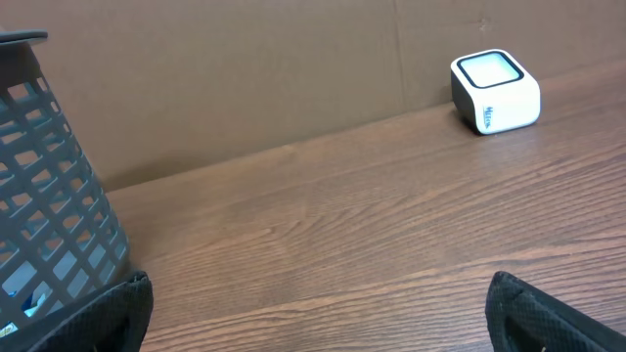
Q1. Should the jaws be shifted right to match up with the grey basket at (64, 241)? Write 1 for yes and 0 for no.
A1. 0

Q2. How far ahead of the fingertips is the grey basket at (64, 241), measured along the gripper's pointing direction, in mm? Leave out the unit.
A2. 170

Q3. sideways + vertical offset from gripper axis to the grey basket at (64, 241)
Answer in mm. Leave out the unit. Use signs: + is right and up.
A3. -238, -114

